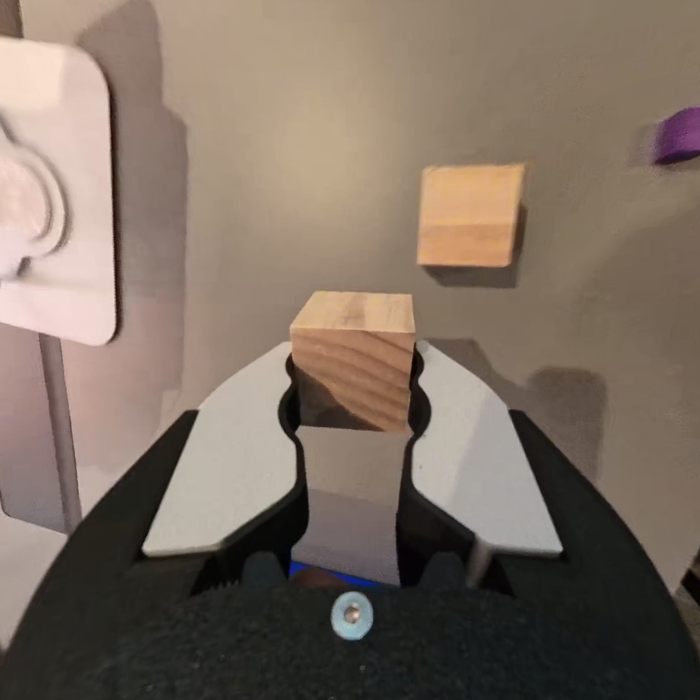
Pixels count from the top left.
How far is the spot at pixel (29, 75) from where the picture was taken?
A. 29.0 cm B. 16.3 cm
A
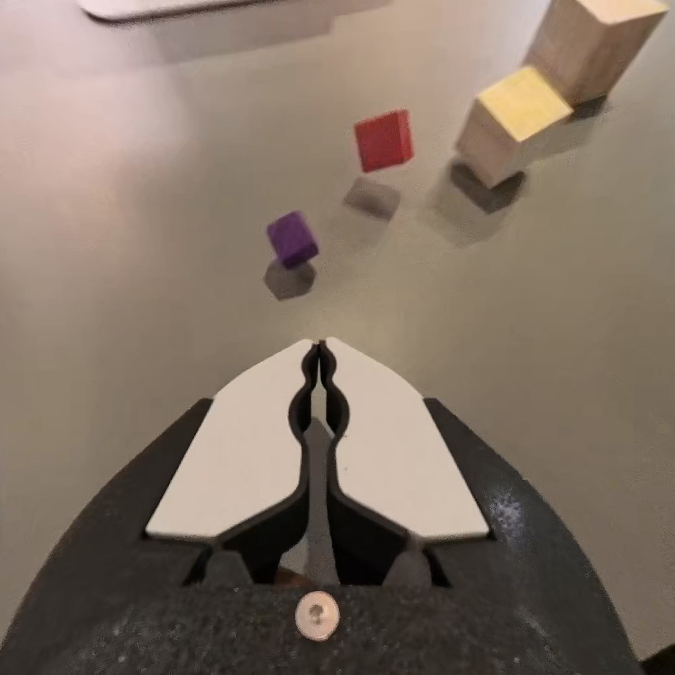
How far is the spot at pixel (668, 327) from where the picture was taken?
A. 9.5 cm B. 45.4 cm C. 20.7 cm
C
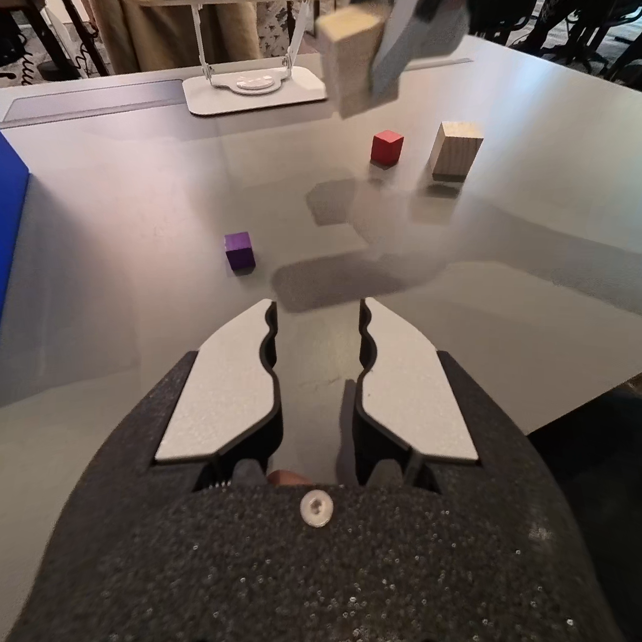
How far is the spot at pixel (487, 95) from where the picture was taken?
A. 27.0 cm B. 44.0 cm
B
